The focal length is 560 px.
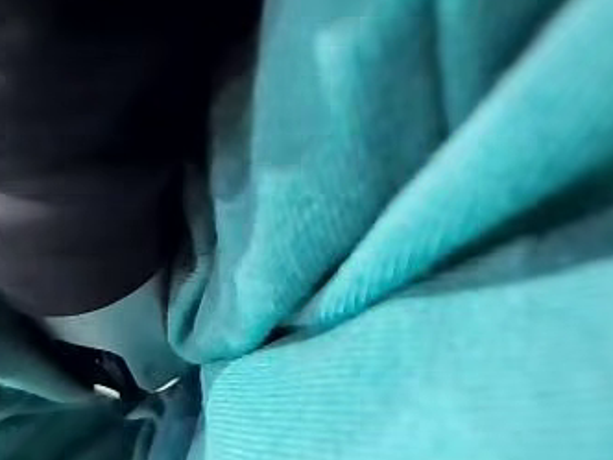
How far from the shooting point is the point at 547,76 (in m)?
0.048

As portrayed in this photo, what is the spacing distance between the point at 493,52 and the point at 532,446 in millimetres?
34

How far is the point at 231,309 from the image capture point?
65 mm

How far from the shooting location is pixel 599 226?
0.177 feet

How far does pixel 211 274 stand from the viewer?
66mm

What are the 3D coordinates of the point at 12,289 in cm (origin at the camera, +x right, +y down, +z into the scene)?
(-3.5, 0.7, 6.3)

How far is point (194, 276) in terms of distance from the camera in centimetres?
6.7

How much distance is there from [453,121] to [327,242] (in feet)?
0.056

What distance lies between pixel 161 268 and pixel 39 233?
16 millimetres

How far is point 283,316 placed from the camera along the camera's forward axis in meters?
0.066

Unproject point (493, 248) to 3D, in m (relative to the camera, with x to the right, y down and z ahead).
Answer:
(0.018, 0.002, 0.058)

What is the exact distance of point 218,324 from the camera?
6.7cm

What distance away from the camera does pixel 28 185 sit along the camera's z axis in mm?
58

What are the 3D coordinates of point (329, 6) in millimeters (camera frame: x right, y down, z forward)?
(2, -20, 50)

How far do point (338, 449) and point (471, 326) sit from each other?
2.1cm

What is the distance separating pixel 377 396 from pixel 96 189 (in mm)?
38

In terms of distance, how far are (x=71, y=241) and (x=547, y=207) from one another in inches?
1.96

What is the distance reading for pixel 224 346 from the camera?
2.72 inches
